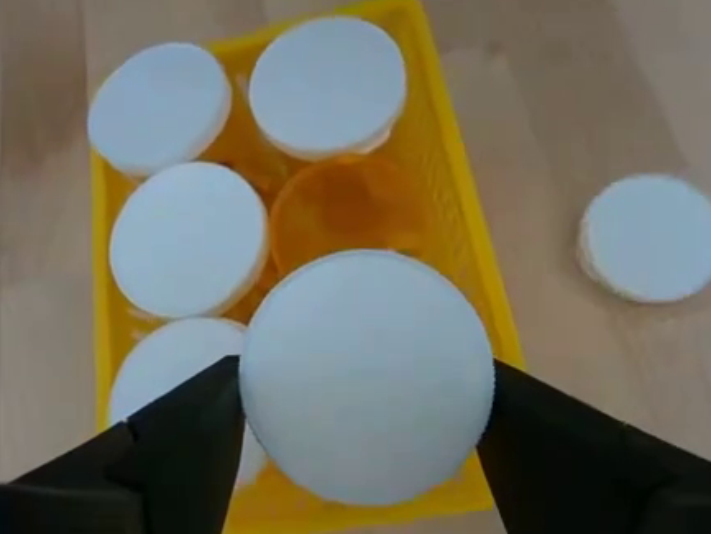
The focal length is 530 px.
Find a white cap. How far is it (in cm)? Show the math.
Location: (365, 363)
Edge pixels: (240, 377), (493, 377)
Apparent size = 493 - 240 = 253 px
Real size ~ 4.2 cm
Distance from the camera = focal length * real size / apparent size = 530 * 4.2 / 253 = 8.8 cm
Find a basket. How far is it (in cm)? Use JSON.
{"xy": [273, 511], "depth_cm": 13.0}
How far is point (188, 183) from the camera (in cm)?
14.2
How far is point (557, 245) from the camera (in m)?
0.183
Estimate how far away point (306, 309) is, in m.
0.092
